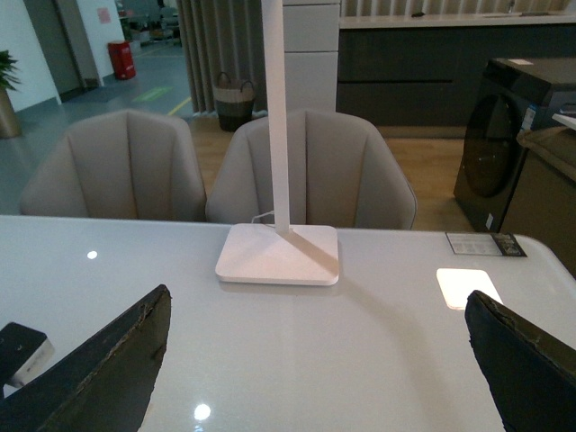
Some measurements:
Query: How much extra depth does pixel [303, 164] have over pixel [66, 374], in meters? Round it.
Result: 0.85
Query: What depth does the camera see pixel [333, 262] at, in meters? Round it.
Result: 0.69
Query: Distance of pixel [333, 262] relative to pixel [303, 164], in meters? Round it.
Result: 0.33
